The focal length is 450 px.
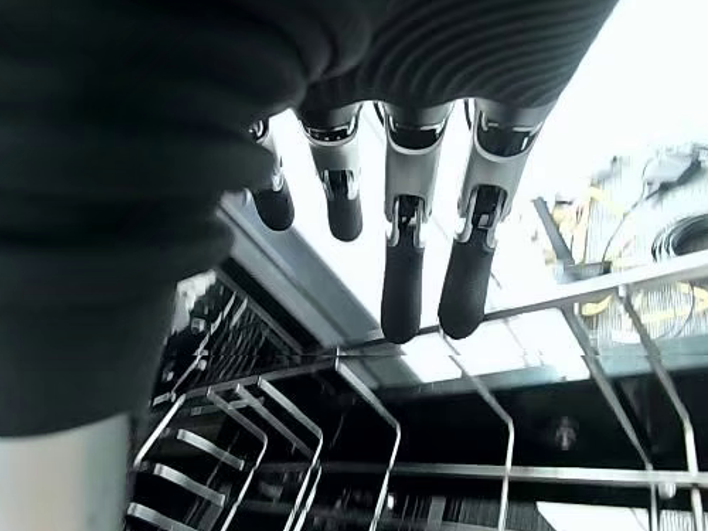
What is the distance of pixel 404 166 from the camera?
128mm

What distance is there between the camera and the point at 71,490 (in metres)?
0.06

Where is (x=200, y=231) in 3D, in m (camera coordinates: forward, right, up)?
(0.062, -0.021, 0.005)

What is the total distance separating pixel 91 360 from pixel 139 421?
0.02 m

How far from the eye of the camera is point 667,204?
84.3 centimetres

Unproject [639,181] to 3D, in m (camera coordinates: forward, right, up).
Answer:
(0.926, 0.599, 0.174)

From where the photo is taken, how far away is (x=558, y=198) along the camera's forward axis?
1.02m

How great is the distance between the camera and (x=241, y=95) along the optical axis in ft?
0.19

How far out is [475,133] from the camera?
111 millimetres

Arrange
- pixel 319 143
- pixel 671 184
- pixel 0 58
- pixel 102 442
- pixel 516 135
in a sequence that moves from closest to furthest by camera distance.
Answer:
pixel 0 58
pixel 102 442
pixel 516 135
pixel 319 143
pixel 671 184

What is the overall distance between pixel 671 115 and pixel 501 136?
3.985ft

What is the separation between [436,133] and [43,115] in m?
0.10

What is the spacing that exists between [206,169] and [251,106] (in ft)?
0.03

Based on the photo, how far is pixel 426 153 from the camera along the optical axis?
0.413 ft

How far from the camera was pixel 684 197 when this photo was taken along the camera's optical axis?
830 millimetres

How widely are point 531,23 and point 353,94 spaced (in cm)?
3.3

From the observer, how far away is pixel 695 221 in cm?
74.8

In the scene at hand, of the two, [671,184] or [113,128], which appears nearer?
[113,128]

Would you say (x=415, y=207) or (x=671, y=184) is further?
(x=671, y=184)

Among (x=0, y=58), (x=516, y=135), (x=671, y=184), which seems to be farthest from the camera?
(x=671, y=184)

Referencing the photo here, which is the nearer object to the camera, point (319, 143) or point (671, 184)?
point (319, 143)

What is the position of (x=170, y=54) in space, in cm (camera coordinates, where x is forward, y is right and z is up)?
(4.7, -1.9, 2.1)

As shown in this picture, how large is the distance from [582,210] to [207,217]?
1.03m
